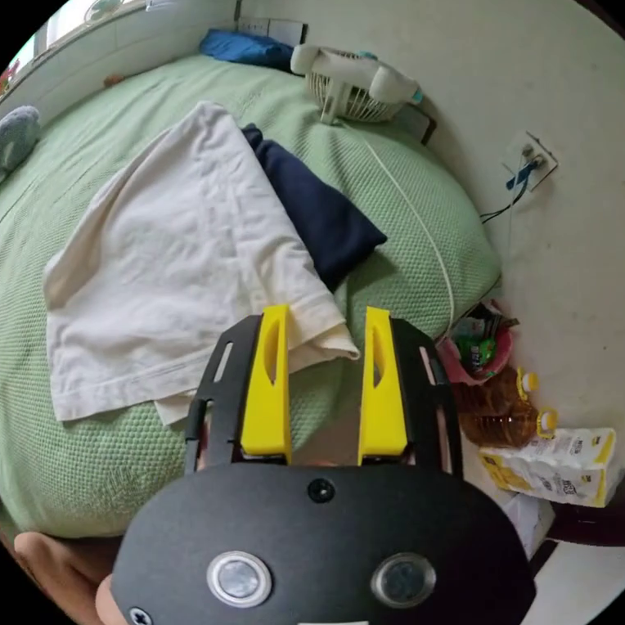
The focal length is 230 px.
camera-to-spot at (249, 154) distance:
22 cm
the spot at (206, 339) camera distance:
19 cm
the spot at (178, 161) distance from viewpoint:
21 cm
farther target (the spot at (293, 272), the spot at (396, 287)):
the spot at (396, 287)
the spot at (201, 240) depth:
20 cm
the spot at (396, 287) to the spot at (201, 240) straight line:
22 cm
